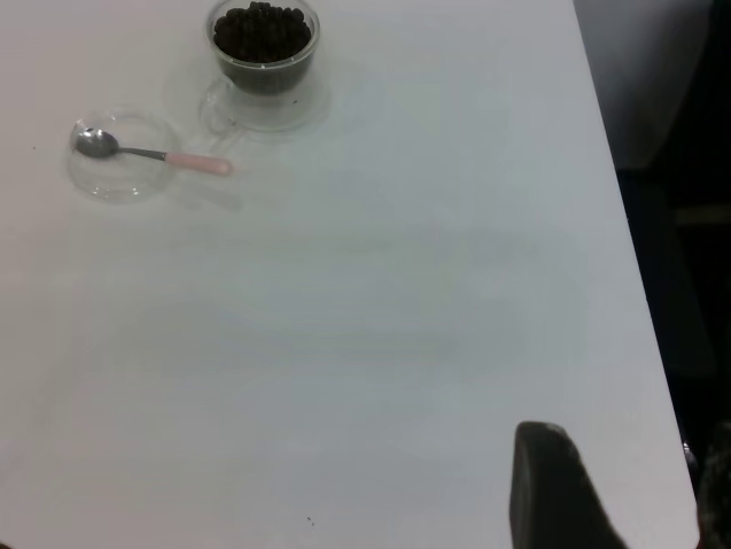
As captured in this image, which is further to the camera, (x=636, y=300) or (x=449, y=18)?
(x=449, y=18)

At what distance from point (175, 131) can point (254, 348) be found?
8.09 inches

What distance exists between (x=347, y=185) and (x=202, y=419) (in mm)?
216

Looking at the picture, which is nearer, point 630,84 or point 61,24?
point 61,24

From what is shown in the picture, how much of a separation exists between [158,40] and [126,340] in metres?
0.287

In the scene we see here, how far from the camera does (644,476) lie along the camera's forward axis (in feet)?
1.522

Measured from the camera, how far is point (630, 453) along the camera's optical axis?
0.471 m

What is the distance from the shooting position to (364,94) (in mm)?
608

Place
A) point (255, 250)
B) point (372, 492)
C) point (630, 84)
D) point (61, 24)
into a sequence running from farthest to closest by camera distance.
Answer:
point (630, 84)
point (61, 24)
point (255, 250)
point (372, 492)

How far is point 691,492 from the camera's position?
46.1cm

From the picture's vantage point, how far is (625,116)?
1.016 meters

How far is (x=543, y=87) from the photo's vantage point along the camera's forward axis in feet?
2.055

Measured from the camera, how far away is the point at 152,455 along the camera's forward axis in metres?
0.448

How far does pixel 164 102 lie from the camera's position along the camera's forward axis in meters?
0.588

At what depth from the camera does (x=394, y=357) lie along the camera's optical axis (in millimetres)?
492

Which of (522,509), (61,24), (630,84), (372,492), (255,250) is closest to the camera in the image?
(522,509)

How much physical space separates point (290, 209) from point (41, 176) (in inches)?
7.61

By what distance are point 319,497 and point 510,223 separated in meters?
0.257

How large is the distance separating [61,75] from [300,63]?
21.4 cm

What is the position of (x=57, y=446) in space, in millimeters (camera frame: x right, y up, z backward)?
(-196, -110, -447)

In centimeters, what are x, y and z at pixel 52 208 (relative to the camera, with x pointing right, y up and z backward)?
(-23.7, 5.0, -53.1)

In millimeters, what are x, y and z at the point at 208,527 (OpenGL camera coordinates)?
(-96, -156, -430)

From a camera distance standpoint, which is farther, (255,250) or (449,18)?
(449,18)
